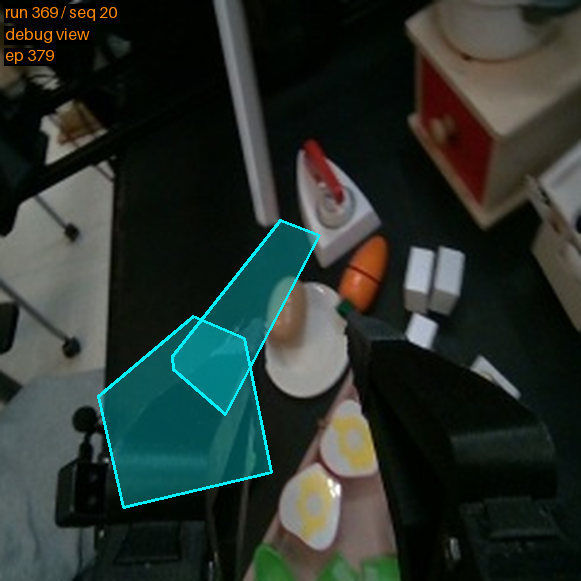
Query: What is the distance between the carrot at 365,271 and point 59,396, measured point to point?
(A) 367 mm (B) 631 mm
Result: (B)
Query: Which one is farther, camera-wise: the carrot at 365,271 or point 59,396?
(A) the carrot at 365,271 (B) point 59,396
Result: (B)
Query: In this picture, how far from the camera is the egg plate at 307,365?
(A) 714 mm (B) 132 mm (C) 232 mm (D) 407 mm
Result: (D)
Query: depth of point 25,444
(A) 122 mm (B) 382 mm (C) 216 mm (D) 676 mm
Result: (D)
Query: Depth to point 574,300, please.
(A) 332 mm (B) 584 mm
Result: (A)
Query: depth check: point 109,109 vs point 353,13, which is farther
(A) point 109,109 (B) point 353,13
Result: (A)
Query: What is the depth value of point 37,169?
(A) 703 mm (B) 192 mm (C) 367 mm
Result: (A)
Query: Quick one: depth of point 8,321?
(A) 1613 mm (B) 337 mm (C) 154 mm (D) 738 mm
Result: (D)
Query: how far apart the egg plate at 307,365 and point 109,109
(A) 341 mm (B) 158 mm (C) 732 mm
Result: (C)
